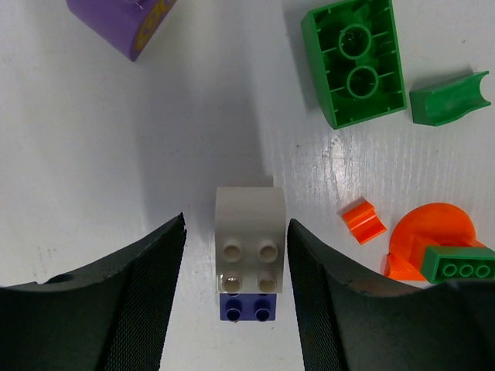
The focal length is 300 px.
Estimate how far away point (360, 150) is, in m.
0.15
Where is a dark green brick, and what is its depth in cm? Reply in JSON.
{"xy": [356, 61], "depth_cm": 12.3}
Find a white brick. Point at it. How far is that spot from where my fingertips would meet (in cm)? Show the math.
Where the fingertips would meet: at (234, 223), depth ~ 14.9 cm
White brick: at (249, 239), depth ~ 13.5 cm
Forward = object depth - fingertip depth = 13.5 - 14.9 = -1.4 cm
Right of the fingertips ~ 0.7 cm
Down from the fingertips ~ 0.5 cm
Distance = sqrt(forward**2 + right**2 + down**2) = sqrt((-1.4)**2 + 0.7**2 + 0.5**2) = 1.6 cm
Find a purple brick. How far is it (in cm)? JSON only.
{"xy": [120, 23], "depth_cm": 11.9}
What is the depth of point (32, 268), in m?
0.17
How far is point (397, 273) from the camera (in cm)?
16.9
